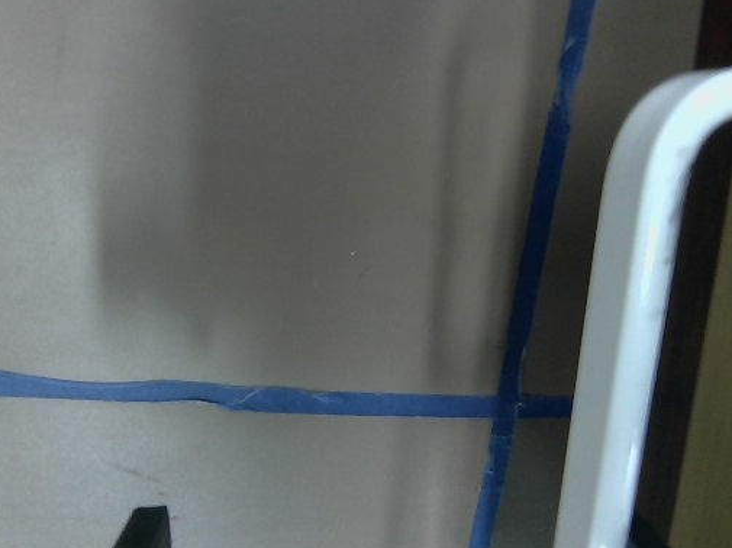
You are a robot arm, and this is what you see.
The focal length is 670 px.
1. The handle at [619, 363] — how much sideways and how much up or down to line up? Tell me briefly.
5.6 cm right and 3.9 cm up should do it.
